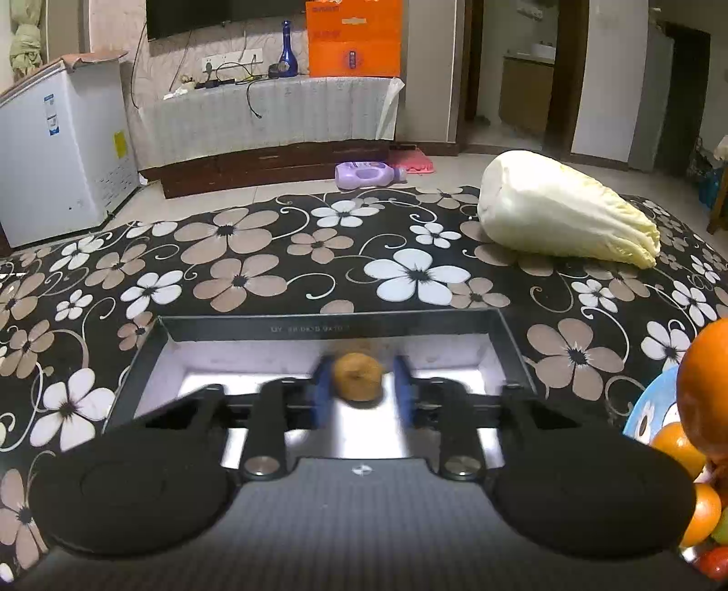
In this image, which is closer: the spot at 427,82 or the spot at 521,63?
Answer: It's the spot at 427,82.
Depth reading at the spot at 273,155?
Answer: Somewhere near 1.47 metres.
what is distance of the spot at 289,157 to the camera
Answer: 1.48 metres, roughly.
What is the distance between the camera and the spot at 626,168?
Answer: It's 2.27 metres away.
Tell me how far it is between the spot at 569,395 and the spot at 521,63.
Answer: Roughly 3.35 metres in a straight line.
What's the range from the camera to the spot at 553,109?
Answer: About 2.09 metres from the camera.
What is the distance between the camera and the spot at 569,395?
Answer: Around 0.16 metres.
